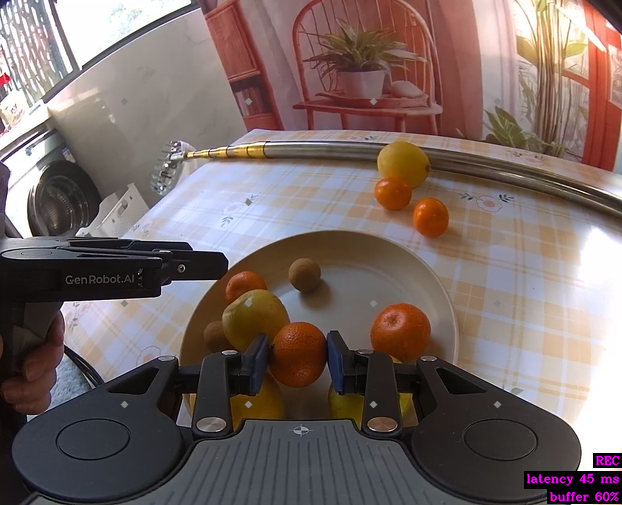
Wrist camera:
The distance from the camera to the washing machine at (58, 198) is 1.080 m.
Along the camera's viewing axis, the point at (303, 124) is 0.882 m out.
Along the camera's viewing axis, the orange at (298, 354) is 0.125 m out.
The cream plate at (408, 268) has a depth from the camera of 0.211 m.
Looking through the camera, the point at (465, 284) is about 0.210 m away.
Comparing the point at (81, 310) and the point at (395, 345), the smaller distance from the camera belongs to the point at (395, 345).
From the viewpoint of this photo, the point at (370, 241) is 0.235 m away.
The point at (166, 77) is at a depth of 1.001 m.
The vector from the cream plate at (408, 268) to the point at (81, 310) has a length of 0.412 m.
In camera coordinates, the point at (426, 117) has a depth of 0.634 m.
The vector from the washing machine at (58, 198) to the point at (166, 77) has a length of 0.808 m.
